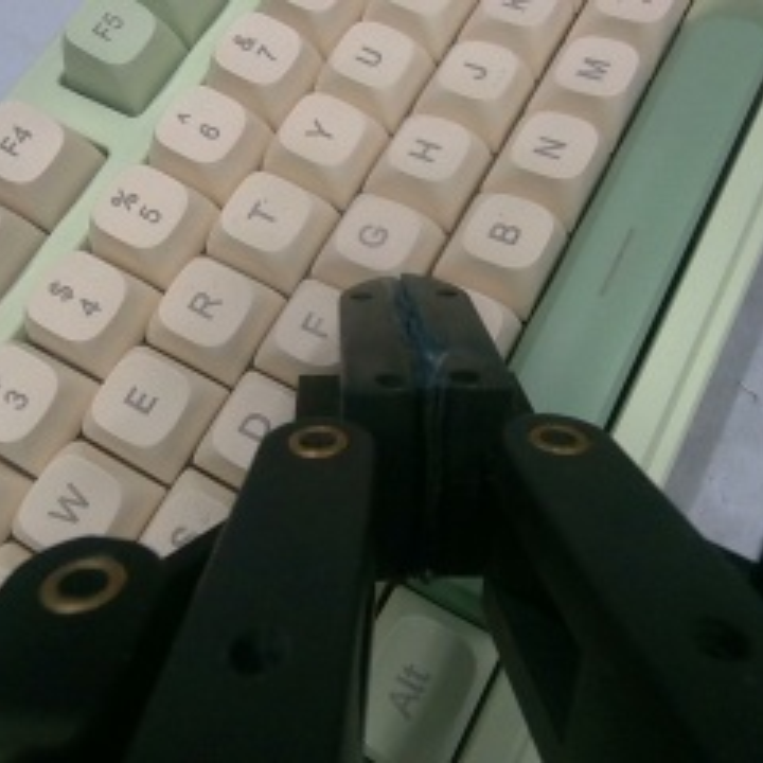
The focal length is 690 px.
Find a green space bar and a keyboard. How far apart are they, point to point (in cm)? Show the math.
Green space bar: at (583, 335), depth ≈ 10.7 cm
Keyboard: at (236, 154), depth ≈ 12.2 cm
Offset in the image plane ≈ 6.5 cm
Depth offset = 12.2 − 10.7 = 1.5 cm
Distance = √(offset in the image plane² + depth offset²) = √(6.5² + 1.5²) = 6.7 cm
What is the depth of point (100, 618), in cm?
5.8
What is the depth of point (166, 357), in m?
0.113
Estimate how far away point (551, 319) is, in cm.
10.9
